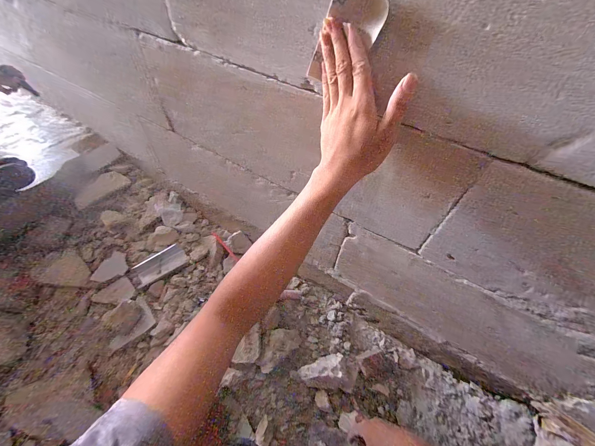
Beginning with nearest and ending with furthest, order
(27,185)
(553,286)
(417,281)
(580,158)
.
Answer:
(580,158) → (553,286) → (417,281) → (27,185)

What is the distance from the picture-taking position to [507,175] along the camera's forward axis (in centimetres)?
27.6

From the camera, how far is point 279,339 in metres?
0.634

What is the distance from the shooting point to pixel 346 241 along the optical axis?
0.516 meters

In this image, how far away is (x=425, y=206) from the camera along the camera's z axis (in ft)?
1.177

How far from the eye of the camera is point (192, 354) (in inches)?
10.44

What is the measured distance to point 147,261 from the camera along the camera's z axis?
0.753m

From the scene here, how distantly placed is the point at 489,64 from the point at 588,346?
1.373 ft

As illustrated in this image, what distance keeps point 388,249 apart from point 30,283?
2.870 ft

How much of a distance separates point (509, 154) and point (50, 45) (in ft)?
4.052

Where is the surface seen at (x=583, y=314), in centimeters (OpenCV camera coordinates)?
(37.5, 12.0, 33.1)

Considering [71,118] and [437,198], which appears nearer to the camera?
[437,198]

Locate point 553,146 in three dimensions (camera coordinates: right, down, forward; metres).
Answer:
(0.242, -0.072, 0.239)

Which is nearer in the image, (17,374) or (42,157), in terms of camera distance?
(17,374)

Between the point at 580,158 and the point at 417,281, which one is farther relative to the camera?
the point at 417,281

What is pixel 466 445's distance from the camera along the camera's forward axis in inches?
21.26

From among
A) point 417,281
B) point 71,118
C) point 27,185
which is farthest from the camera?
point 71,118

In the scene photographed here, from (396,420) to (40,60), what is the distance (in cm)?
144.2

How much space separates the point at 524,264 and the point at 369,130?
28.3 centimetres

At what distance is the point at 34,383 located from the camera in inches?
22.44

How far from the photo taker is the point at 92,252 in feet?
2.480

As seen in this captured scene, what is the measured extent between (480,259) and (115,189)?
102.0 centimetres

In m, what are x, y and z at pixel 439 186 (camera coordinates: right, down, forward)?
(0.185, -0.047, 0.327)
